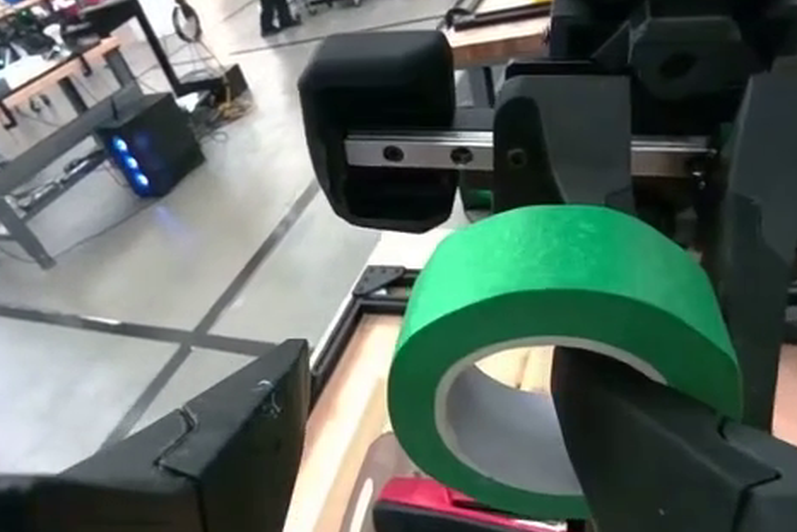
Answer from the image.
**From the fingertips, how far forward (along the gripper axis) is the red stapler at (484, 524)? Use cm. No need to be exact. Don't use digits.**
twenty-six centimetres

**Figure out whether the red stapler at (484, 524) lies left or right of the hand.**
right

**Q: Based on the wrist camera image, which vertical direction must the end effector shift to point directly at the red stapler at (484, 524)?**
down

